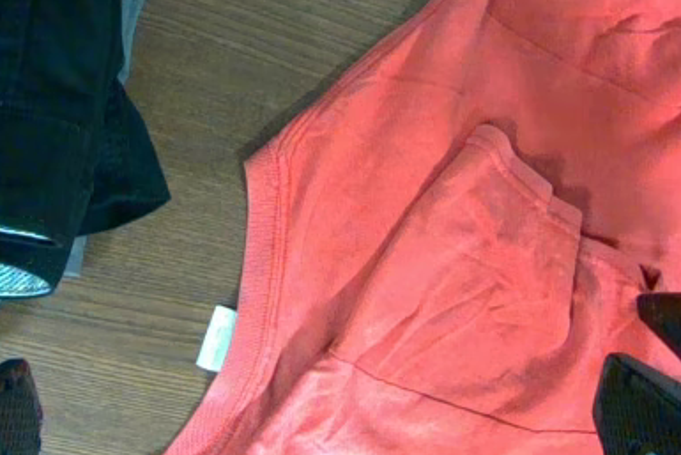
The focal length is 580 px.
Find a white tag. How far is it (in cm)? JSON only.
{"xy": [216, 339], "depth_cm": 31.2}
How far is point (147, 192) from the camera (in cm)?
25.8
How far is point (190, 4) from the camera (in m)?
0.32
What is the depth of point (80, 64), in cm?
20.6
